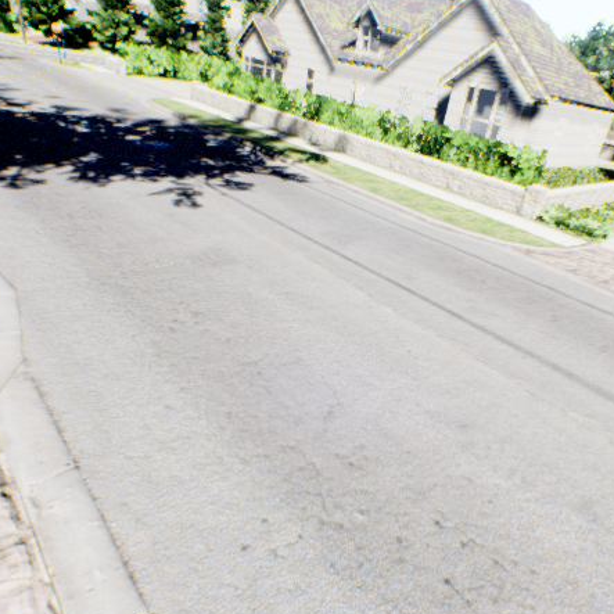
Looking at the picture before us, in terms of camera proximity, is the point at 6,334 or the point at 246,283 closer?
the point at 6,334

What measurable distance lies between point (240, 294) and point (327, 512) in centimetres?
357

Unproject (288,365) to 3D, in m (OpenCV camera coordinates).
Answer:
(-0.18, 0.65, 5.04)

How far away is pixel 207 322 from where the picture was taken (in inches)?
222

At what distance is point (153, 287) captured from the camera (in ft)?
20.6

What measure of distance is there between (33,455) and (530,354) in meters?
5.59

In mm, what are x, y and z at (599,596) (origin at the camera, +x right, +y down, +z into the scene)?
(2105, 2082, 3012)

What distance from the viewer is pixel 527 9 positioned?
76.3 ft

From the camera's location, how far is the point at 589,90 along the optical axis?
2342cm

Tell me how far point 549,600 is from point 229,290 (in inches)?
197

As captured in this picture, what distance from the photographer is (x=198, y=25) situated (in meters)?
61.1

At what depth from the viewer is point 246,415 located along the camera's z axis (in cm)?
429

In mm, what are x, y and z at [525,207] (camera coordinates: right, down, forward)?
(6293, -2869, 12052)

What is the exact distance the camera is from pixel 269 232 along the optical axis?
871cm

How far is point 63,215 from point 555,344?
8.28 m

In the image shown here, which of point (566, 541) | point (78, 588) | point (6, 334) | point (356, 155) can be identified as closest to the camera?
point (78, 588)

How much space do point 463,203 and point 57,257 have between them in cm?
1038

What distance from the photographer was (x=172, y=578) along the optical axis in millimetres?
2949

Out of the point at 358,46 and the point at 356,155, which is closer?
the point at 356,155

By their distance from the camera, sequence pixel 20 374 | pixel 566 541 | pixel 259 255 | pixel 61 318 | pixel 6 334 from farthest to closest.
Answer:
1. pixel 259 255
2. pixel 61 318
3. pixel 6 334
4. pixel 20 374
5. pixel 566 541

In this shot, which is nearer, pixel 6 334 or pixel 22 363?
pixel 22 363

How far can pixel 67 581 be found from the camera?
9.51ft

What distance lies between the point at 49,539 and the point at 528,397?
4.68 m
